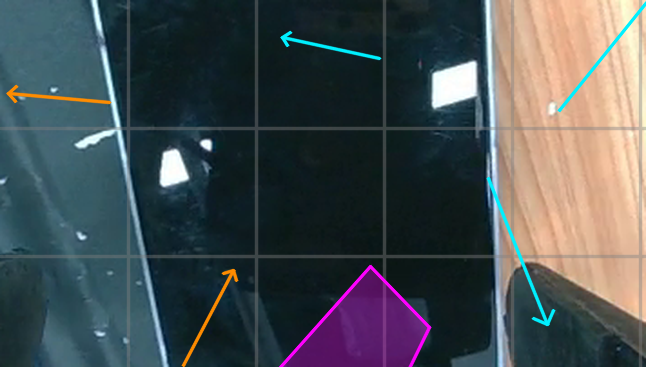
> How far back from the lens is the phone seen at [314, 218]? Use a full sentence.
The camera depth at the phone seen at [314, 218] is 16 cm.
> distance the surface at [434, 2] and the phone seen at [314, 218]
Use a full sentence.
As the crow flies, the surface at [434, 2] to the phone seen at [314, 218] is 5 cm.
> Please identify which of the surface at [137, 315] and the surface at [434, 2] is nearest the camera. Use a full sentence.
Out of the surface at [137, 315] and the surface at [434, 2], closest to the camera is the surface at [434, 2].
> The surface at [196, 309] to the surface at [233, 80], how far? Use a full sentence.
The real-world distance between the surface at [196, 309] and the surface at [233, 80] is approximately 5 cm.
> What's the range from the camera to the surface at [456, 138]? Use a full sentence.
The range from the camera to the surface at [456, 138] is 15 cm.
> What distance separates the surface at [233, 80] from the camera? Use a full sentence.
The surface at [233, 80] has a depth from the camera of 15 cm.
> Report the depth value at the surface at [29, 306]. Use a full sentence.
Measured from the camera, the surface at [29, 306] is 14 cm away.
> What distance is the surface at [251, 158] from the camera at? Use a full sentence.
Measured from the camera, the surface at [251, 158] is 15 cm away.
